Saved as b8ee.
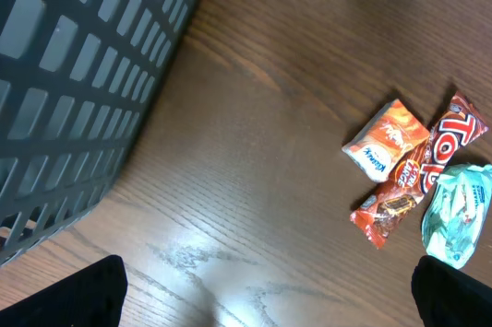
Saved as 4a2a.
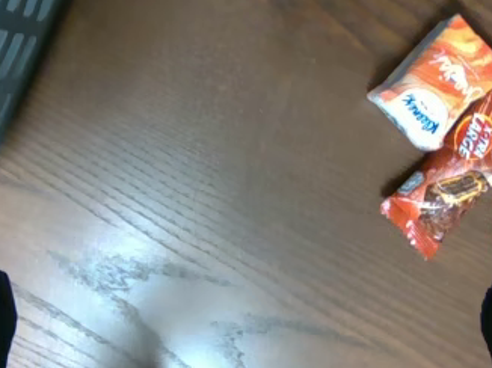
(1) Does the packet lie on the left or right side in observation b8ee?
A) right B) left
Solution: A)
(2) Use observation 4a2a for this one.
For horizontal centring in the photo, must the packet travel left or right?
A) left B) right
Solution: A)
